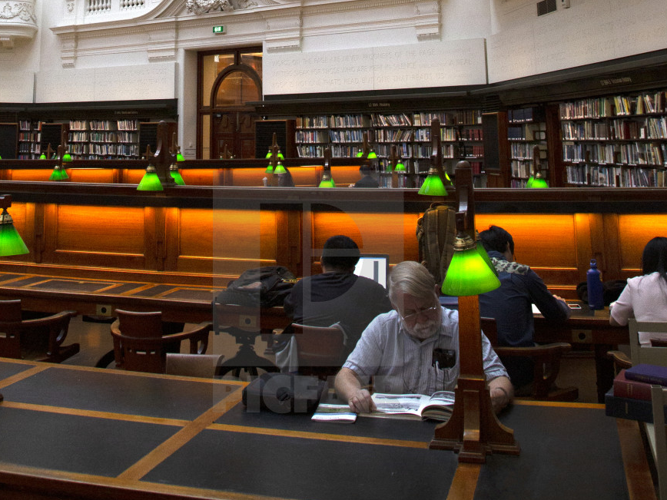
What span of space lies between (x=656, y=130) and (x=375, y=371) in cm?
614

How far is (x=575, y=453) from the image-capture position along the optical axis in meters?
1.71

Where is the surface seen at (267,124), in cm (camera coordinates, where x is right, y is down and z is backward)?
(-123, -232, -1127)

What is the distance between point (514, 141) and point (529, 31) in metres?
1.58

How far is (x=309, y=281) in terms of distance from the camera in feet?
10.5

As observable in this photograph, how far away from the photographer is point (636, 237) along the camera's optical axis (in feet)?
13.7

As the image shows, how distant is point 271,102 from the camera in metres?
11.5

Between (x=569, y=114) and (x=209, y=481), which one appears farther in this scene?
(x=569, y=114)

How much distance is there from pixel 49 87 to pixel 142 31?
2592 millimetres

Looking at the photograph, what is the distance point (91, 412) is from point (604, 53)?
769cm

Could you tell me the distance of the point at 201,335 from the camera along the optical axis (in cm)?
333

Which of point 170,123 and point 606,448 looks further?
point 170,123

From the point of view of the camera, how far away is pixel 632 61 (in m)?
7.05

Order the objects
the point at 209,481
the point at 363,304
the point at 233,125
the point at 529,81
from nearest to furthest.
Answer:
the point at 209,481
the point at 363,304
the point at 529,81
the point at 233,125

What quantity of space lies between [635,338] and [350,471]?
106 cm

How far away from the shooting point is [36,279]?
4.63 meters

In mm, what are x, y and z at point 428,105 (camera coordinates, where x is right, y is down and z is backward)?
(1596, -2438, -10425)

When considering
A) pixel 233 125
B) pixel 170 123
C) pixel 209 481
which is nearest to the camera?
pixel 209 481

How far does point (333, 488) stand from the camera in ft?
4.90

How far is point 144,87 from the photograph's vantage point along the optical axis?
1251cm

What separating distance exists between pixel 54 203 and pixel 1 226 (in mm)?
2659

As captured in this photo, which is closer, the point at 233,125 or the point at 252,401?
the point at 252,401

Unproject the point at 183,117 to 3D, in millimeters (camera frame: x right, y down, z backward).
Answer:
(-3096, -2736, -12504)
